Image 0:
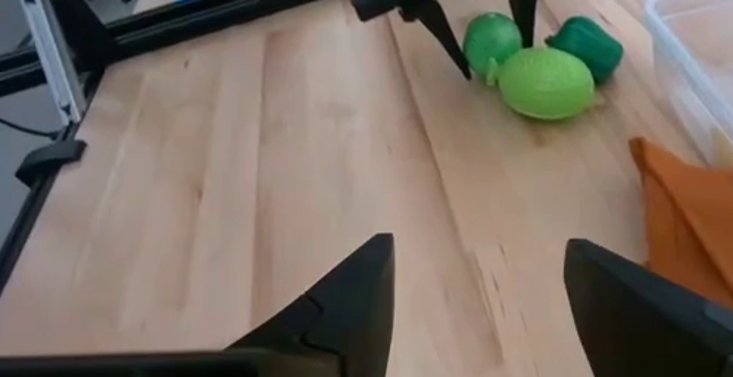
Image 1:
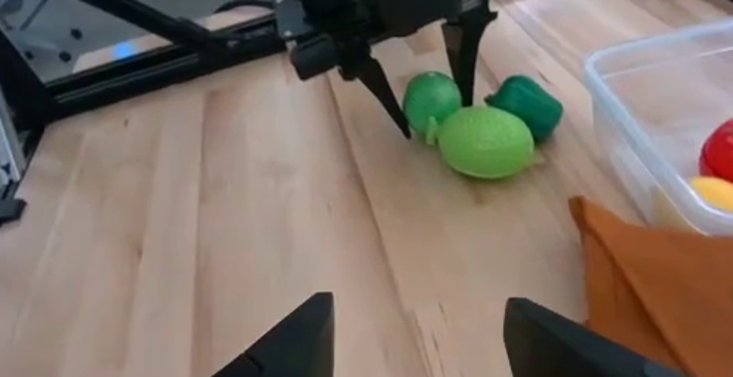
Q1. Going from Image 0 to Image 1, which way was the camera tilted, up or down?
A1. Up

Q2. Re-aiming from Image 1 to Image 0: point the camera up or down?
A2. Down

